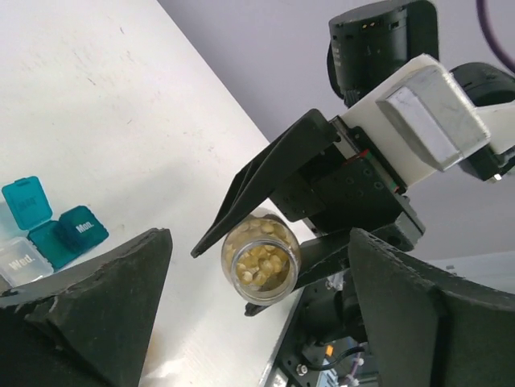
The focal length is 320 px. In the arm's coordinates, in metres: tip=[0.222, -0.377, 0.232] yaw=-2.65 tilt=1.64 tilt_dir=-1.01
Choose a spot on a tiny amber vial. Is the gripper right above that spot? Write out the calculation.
Tiny amber vial: pixel (260, 249)
Going straight down, the gripper lands at: (87, 348)
Gap right in the image ≈ 0.015 m
Gap up in the image ≈ 0.008 m
Image right, in the arm's axes = (cos(yaw), sin(yaw)) = (cos(-2.65), sin(-2.65)) = (-0.882, -0.472)
Image up, in the arm's axes = (-sin(yaw), cos(yaw)) = (0.472, -0.882)
Move = gap right × image right + gap up × image up = 0.015 × (-0.882, -0.472) + 0.008 × (0.472, -0.882) = (-0.009, -0.014) m
Goal = tip + move = (0.222, -0.377) + (-0.009, -0.014) = (0.213, -0.391) m
Length of the move = √((-0.009)² + (-0.014)²) = 0.017 m
Lined up (within 0.02 m)? 0.017 < 0.02, so yes
